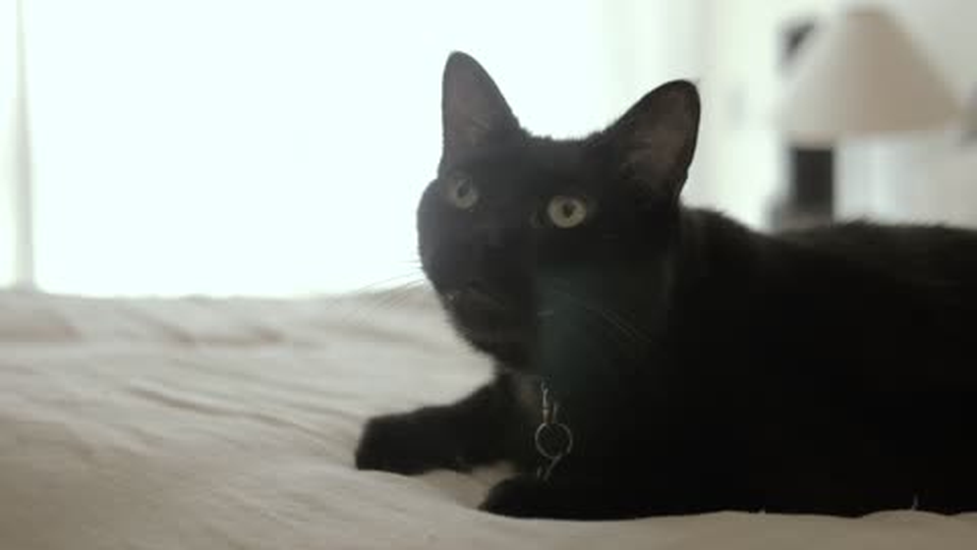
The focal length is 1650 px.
Between the blurred lamp and the spot at [644, 432], the one that comes first in depth is the spot at [644, 432].
In camera coordinates, the spot at [874, 418] has a depth of 1.44 m.
The distance from the camera to the spot at [395, 62] is 3.20 m.
